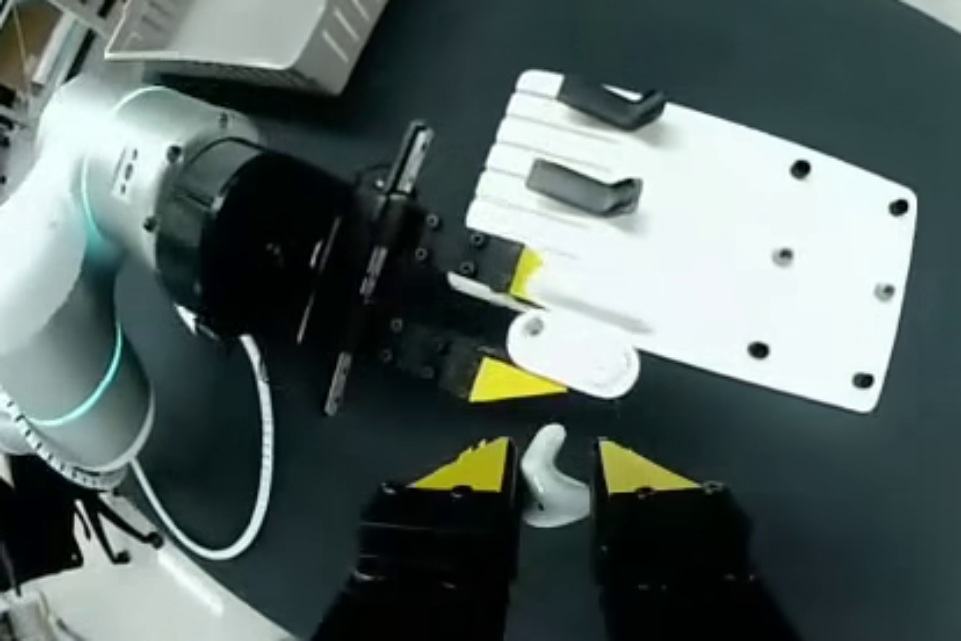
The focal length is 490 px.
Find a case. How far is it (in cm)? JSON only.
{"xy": [586, 358], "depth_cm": 17.6}
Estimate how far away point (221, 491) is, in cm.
32.1
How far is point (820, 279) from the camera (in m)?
0.282
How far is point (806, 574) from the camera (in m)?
0.260
